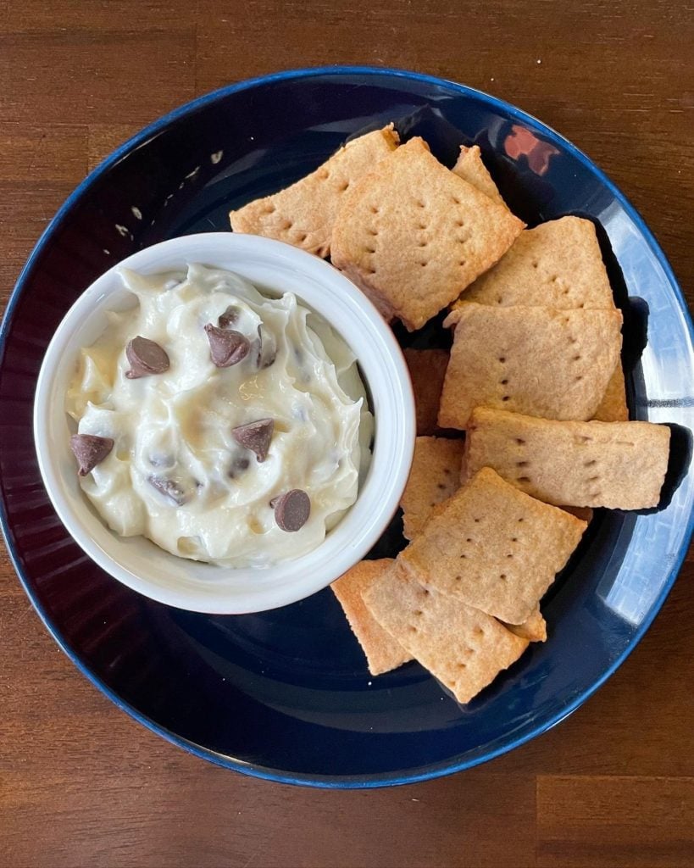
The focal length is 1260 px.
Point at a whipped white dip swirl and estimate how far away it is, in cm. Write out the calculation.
Position in the image: (204, 410)
Edges: (108, 325), (339, 517)
Span in the image = √((339 - 108)² + (517 - 325)²) = 300 px
Physical span ≈ 7.0 cm
Depth = focal length · physical span / span in the image = 1260 · 7.0 / 300 = 29.4 cm
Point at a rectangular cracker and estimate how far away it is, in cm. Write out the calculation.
Position in the image: (573, 458)
Edges: (467, 442), (664, 473)
Span in the image = √((664 - 467)² + (473 - 442)²) = 199 px
Physical span ≈ 5.2 cm
Depth = focal length · physical span / span in the image = 1260 · 5.2 / 199 = 32.9 cm
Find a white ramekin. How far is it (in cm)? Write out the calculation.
Position in the image: (208, 576)
Edges: (119, 579), (346, 280)
Span in the image = √((346 - 119)² + (579 - 280)²) = 375 px
Physical span ≈ 8.9 cm
Depth = focal length · physical span / span in the image = 1260 · 8.9 / 375 = 29.9 cm
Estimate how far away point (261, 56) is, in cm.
34.7
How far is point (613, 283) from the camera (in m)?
0.331
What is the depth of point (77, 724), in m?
0.364
